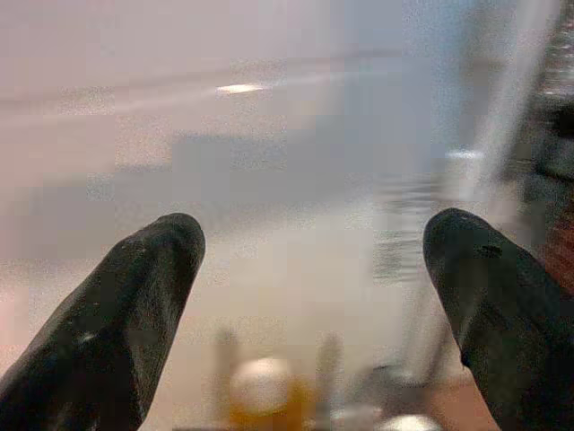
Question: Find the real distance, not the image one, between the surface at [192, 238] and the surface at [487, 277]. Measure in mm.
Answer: 68 millimetres.

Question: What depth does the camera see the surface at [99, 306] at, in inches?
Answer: 2.4 inches.

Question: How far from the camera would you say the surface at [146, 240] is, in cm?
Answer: 7.6 centimetres.

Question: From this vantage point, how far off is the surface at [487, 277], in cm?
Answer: 7.3 centimetres.

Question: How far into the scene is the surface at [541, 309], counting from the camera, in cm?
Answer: 6.1 centimetres.

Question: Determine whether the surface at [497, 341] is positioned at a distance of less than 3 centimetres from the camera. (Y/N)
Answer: N.

